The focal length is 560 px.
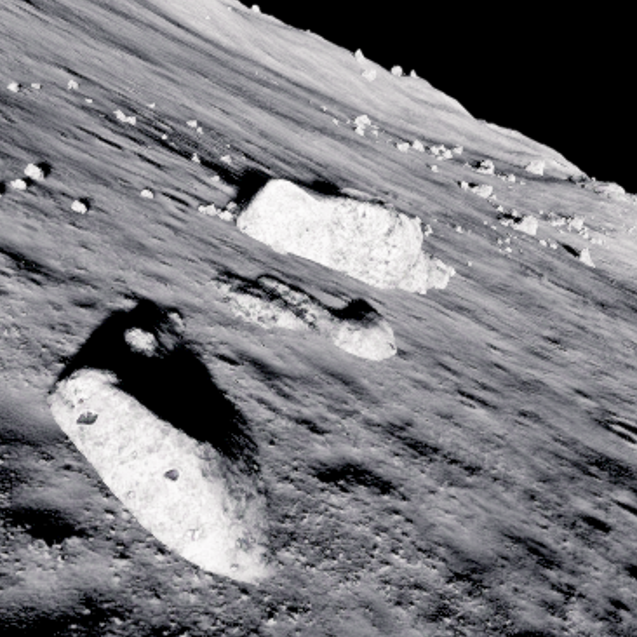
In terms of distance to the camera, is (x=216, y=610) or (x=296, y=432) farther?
(x=296, y=432)

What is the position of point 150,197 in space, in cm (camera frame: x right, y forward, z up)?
(-411, 1385, 302)

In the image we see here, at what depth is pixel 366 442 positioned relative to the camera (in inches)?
352

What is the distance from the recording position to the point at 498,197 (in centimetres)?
6237

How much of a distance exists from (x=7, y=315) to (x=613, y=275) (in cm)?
5181

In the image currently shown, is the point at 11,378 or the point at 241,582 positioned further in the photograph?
the point at 11,378

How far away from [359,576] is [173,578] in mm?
2155

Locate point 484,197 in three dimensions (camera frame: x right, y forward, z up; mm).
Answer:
(17819, 58132, 13022)

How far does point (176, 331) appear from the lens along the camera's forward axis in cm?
911

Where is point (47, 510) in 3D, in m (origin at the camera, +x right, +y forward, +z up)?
(-2.54, 5.46, -1.80)

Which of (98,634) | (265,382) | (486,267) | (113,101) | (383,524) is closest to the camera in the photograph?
(98,634)

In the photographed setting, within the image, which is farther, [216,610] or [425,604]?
[425,604]

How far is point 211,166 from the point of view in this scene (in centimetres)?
1961

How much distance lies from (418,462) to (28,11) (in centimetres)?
3089

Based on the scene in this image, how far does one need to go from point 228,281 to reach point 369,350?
10.8 feet

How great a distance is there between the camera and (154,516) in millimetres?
5772

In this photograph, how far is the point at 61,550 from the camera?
517 cm

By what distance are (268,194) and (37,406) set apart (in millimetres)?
8996

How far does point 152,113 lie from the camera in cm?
2210

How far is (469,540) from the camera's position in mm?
7946

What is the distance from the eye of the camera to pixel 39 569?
4936mm

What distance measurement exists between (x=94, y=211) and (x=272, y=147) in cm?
1862

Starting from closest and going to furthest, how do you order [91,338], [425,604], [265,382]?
[425,604] → [91,338] → [265,382]
